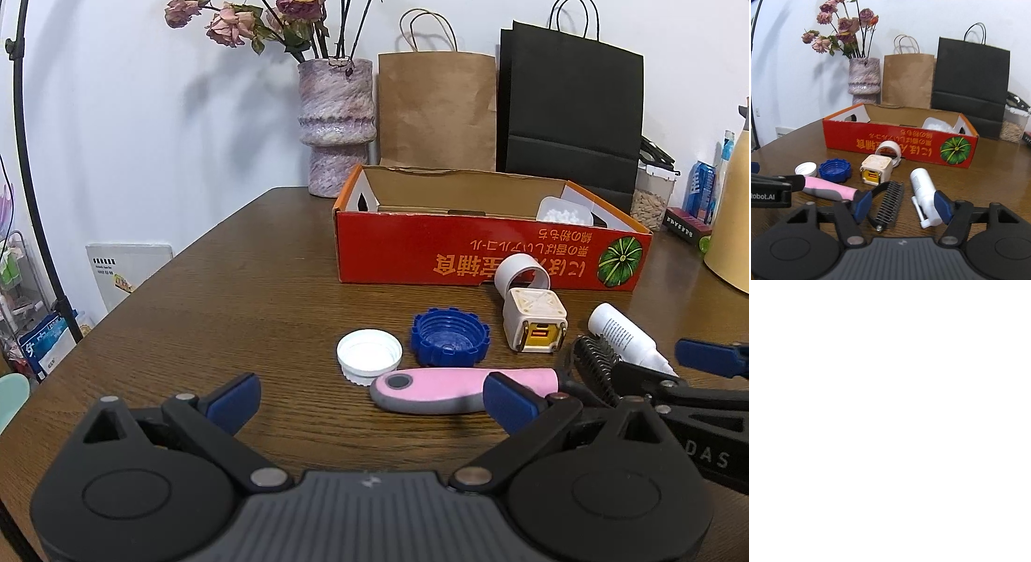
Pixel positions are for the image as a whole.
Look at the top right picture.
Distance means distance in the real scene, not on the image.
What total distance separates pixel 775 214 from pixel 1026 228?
268mm

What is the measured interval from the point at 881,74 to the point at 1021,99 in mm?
582

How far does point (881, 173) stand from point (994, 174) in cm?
23.4

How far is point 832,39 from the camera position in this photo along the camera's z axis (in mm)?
553

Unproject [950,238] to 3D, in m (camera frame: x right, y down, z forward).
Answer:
(0.024, 0.040, 0.052)

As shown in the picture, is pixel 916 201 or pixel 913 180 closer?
pixel 916 201

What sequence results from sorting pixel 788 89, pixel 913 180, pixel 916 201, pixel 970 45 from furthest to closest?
pixel 788 89
pixel 970 45
pixel 913 180
pixel 916 201

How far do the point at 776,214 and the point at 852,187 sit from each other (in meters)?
0.130

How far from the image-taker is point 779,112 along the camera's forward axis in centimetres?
101.6

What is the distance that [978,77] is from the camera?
0.442 m

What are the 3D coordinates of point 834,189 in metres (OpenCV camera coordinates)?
(-0.078, 0.064, 0.199)

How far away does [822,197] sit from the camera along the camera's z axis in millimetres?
200

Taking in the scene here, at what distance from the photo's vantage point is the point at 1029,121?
0.495 m

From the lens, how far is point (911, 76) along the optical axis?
0.565 meters

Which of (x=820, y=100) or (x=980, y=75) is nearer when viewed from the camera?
(x=980, y=75)

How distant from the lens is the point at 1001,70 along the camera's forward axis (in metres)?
0.398

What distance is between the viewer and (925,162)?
31.5 cm
